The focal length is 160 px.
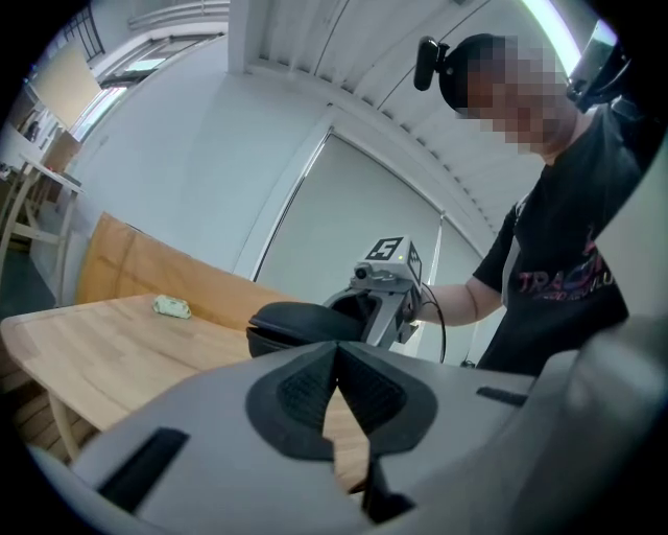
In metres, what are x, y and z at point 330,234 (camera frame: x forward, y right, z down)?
(1.199, -0.025, -0.263)

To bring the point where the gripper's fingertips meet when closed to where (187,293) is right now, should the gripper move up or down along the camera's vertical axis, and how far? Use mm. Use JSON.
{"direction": "down", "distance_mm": 70}

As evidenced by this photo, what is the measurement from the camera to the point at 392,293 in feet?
0.657

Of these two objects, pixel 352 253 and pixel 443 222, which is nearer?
pixel 352 253

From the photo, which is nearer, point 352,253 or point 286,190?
point 286,190

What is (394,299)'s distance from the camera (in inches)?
7.39

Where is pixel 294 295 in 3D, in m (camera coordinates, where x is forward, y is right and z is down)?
(1.056, -0.266, 0.183)

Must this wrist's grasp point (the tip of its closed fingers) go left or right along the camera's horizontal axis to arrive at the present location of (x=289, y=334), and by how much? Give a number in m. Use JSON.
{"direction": "left", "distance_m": 0.040}

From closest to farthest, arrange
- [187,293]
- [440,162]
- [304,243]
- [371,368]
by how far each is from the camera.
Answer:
1. [371,368]
2. [187,293]
3. [304,243]
4. [440,162]

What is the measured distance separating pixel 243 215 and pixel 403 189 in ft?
5.382

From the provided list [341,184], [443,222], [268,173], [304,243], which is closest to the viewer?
[268,173]

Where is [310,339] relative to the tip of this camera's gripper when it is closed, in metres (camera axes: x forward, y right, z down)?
(-0.002, -0.025, -0.002)

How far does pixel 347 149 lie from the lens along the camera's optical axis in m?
1.356

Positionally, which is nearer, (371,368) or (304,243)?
(371,368)

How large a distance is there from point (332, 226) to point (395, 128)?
52.34 inches

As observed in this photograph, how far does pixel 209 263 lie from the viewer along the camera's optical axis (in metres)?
0.716

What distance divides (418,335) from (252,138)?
226.1 centimetres

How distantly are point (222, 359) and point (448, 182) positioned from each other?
260.9 cm

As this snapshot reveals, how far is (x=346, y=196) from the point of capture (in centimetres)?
128.8

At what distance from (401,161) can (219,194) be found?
1.753m

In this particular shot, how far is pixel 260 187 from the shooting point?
0.850 meters

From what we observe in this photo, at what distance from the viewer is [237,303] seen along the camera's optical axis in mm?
722

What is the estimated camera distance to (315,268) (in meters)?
1.130

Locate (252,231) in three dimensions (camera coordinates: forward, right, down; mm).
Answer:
(816, -458, -209)

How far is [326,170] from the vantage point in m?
1.239

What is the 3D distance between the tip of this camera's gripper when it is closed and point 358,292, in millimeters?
129

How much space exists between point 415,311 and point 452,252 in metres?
2.276
